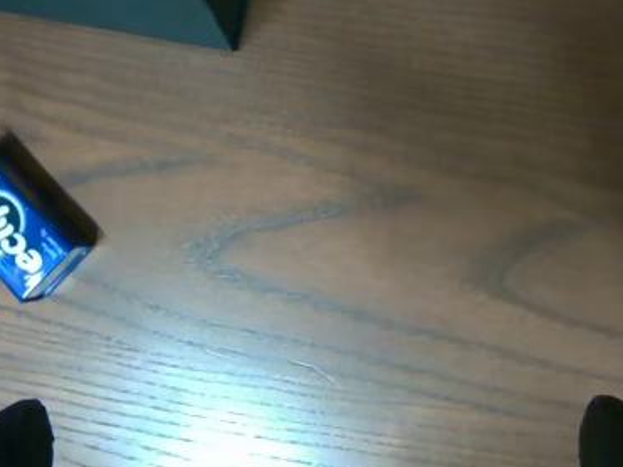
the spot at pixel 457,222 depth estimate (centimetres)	26.2
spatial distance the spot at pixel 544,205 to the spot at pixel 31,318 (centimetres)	25.9
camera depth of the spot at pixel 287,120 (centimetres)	27.0
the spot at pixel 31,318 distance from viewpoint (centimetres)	27.3
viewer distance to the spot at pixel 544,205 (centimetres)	26.0
